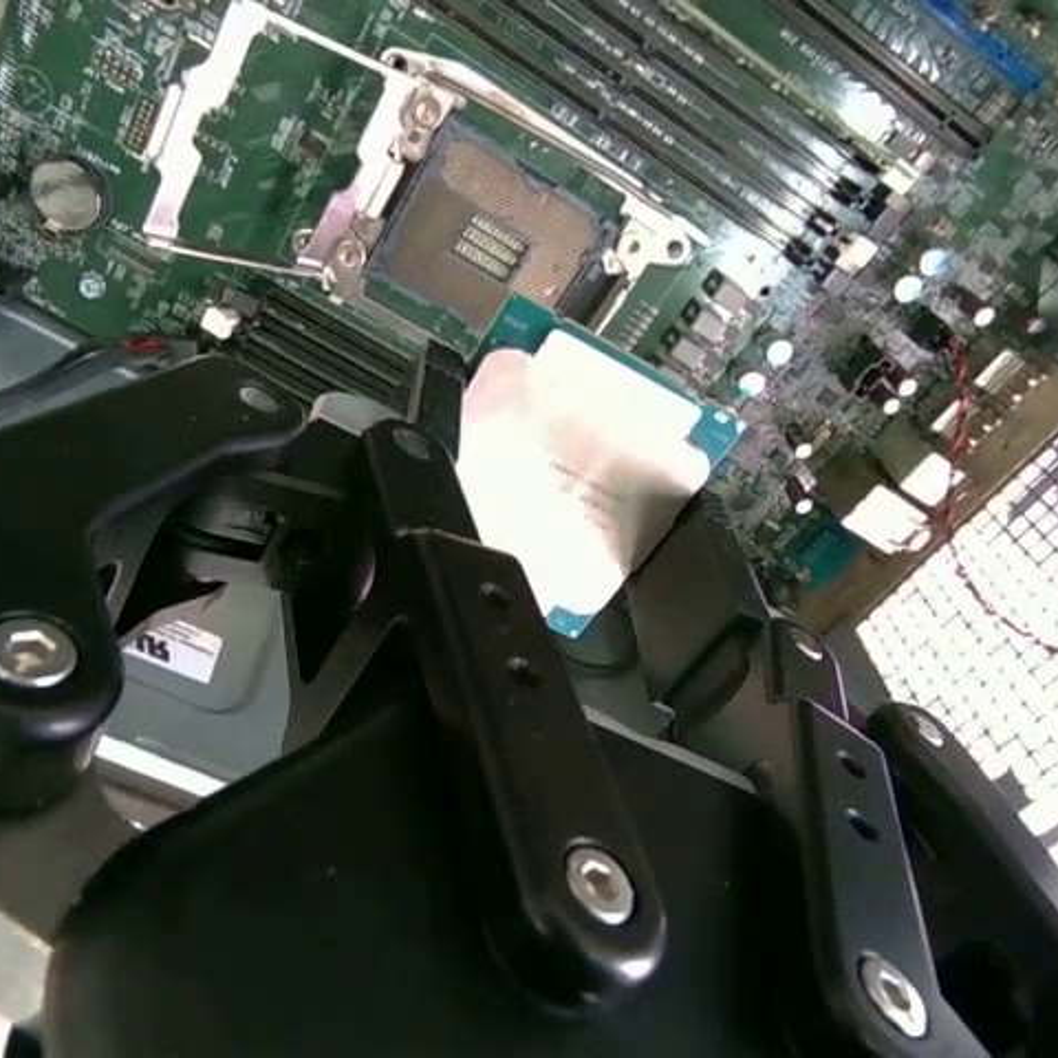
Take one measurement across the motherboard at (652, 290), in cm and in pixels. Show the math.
Real size ≈ 31.5 cm
Endpoints: (14, 290), (1034, 290)
Size in the image = 1034 - 14 = 1020 px
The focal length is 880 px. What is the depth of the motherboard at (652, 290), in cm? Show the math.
Depth = focal length · real size / size in the image = 880 · 31.5 / 1020 = 27.2 cm
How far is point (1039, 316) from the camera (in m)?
0.26
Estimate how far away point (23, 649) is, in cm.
6.5
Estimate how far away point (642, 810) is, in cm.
8.3
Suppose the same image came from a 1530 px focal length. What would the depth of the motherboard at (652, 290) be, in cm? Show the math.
Depth = focal length · real size / size in the image = 1530 · 31.5 / 1020 = 47.2 cm
